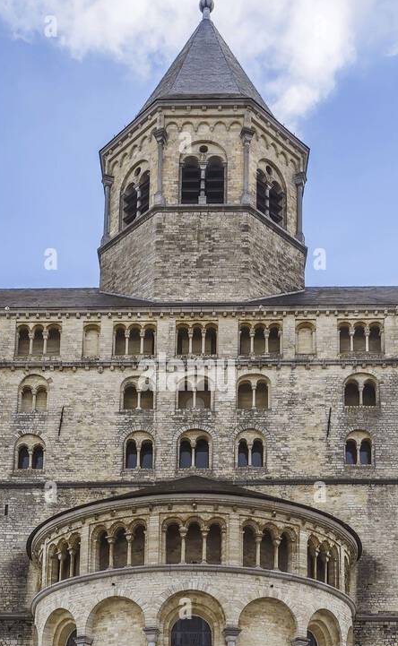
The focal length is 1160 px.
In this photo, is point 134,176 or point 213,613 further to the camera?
point 134,176

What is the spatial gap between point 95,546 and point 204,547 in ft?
12.9

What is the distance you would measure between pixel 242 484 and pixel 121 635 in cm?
975

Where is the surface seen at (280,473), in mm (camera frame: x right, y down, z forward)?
(3147, 5827, 44552)

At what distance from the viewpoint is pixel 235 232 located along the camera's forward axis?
50891mm

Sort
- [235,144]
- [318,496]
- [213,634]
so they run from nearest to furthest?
[213,634]
[318,496]
[235,144]

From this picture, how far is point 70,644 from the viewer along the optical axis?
125 feet

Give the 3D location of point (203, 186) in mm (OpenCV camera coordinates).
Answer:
(218, -6105, 52750)

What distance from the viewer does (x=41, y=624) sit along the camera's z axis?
38.8 metres

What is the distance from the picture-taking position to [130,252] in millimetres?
52661

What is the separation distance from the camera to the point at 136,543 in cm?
3723

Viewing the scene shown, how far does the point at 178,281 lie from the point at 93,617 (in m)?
17.7

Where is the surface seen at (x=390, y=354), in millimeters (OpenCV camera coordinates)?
(7704, 1269, 46703)

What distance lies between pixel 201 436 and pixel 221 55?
22.3m

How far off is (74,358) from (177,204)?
9223 mm

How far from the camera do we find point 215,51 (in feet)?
195

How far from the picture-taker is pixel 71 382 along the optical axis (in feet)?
153

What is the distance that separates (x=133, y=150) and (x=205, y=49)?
7.70 meters

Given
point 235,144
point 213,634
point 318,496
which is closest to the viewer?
point 213,634

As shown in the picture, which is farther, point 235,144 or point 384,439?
point 235,144

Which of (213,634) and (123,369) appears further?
(123,369)

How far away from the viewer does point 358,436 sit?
4526 centimetres

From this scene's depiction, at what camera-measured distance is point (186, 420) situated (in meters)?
45.6
